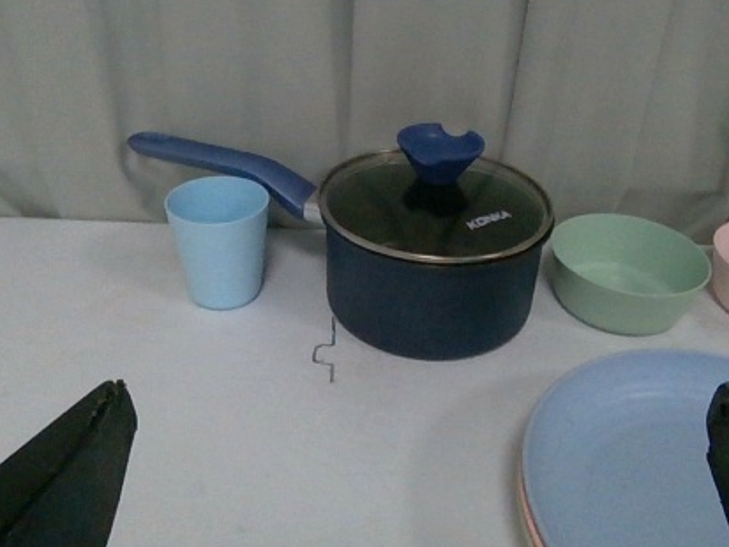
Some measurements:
Question: Pretend the robot grabs the blue cup and brings it to the light blue plate located at x=622, y=498. Does the gripper carry it left or right in the frame?
Answer: right

Question: To reach the blue cup, does the green bowl located at x=627, y=274 need to go left or right, judging by the image?
Answer: left

Question: Which vertical direction in the frame gets the light blue plate located at x=622, y=498 over to the green bowl located at x=627, y=274?
Answer: up

Question: Assuming the blue cup stays put, should the light blue plate located at x=622, y=498 be carried down or up in the picture to reach it?
Answer: up

Question: Fingers open to 4 inches. Is the blue cup too wide for them?
Answer: no

Question: The green bowl located at x=627, y=274 is the goal; which way does the light blue plate located at x=622, y=498 move relative to the camera: farther or closer?
Answer: farther

